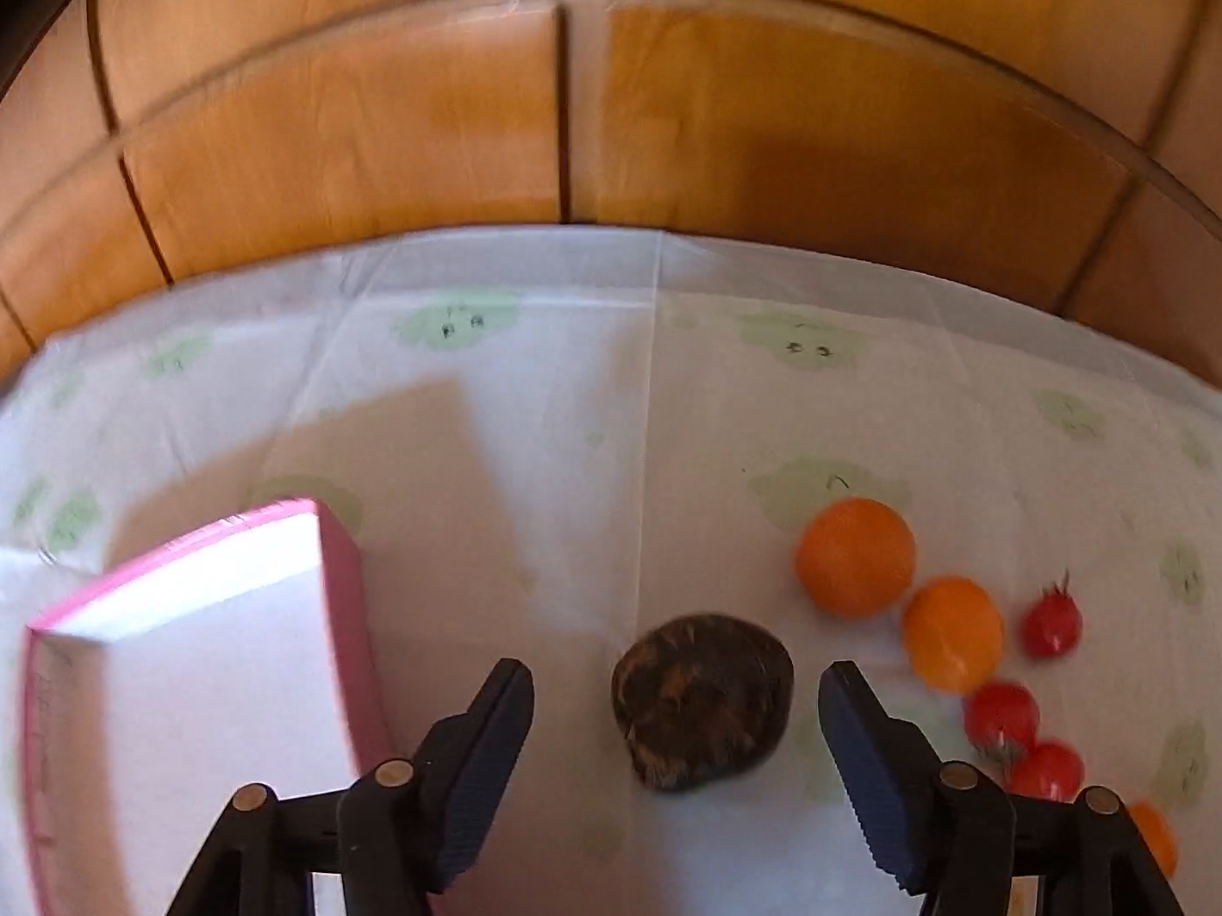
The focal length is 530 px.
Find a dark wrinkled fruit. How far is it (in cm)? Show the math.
Location: (704, 689)
Edge pixels: (619, 725), (792, 667)
Size in pixels = √((792 - 619)² + (725 - 667)²) = 182 px
Real size ≈ 4.7 cm
Distance from the camera = focal length · real size / size in pixels = 530 · 4.7 / 182 = 13.7 cm
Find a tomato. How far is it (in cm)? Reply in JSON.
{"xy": [1001, 713], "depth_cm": 14.0}
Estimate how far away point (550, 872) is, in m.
0.12
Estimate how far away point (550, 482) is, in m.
0.18
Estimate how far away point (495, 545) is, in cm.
16.5
